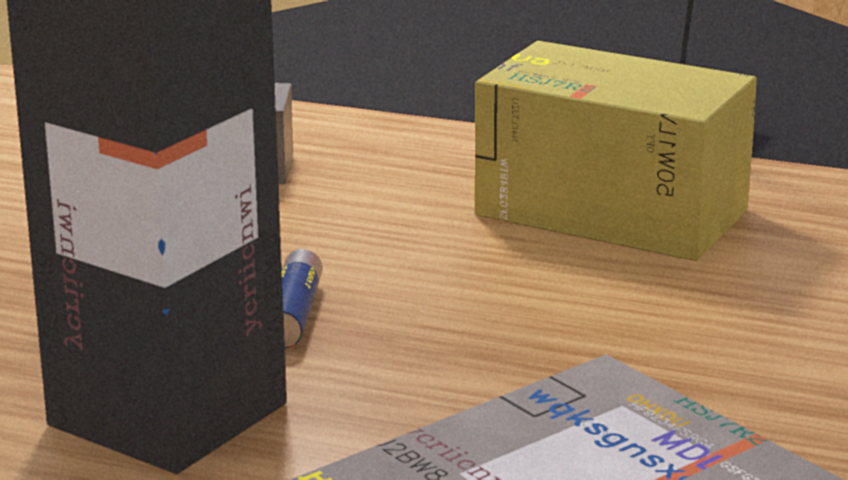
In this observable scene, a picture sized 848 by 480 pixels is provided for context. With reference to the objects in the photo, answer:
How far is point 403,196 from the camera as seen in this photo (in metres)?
1.033

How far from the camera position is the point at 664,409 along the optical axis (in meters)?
0.786

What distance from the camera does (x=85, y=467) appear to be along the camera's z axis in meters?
0.789

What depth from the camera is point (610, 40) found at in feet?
4.126

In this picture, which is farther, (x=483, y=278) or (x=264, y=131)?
(x=483, y=278)

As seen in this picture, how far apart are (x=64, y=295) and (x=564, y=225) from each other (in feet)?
0.958

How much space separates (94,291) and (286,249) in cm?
21.1

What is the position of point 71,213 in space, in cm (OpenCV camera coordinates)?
(-13.3, -1.0, 76.5)

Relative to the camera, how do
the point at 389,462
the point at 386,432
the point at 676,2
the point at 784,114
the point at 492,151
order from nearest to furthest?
the point at 389,462, the point at 386,432, the point at 492,151, the point at 784,114, the point at 676,2

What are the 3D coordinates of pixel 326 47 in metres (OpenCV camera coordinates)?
(-0.060, -0.119, 1.249)

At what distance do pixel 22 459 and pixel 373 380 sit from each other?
151mm

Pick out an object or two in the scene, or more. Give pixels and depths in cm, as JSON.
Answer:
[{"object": "box", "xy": [614, 148], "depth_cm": 95.7}]

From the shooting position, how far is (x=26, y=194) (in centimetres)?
77.6

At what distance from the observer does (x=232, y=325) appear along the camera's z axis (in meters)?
0.790

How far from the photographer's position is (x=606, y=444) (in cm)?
76.2

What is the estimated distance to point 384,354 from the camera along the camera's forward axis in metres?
0.874

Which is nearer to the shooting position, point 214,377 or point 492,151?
point 214,377

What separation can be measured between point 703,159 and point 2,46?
9.927 ft
